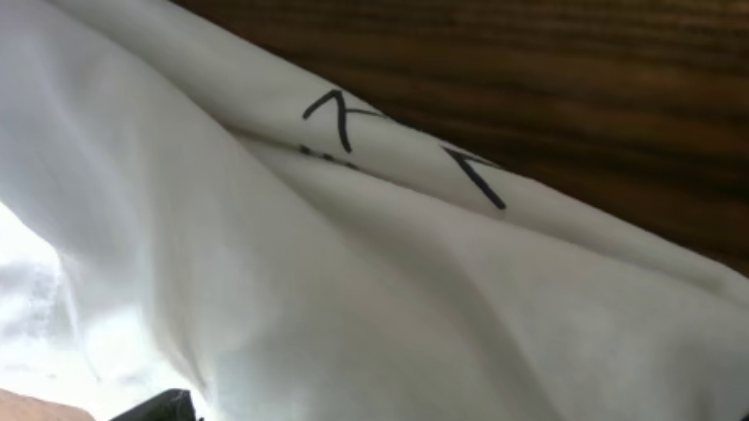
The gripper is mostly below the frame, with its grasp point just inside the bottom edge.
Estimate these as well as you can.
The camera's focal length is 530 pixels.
For the hand to aim right at the white cloth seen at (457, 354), up or down according to its camera?
A: up
B: down
Answer:
A
How far is the white cloth from me, looking through this camera?
A: 0.19 metres
B: 0.09 metres
C: 0.13 metres
Answer:
B
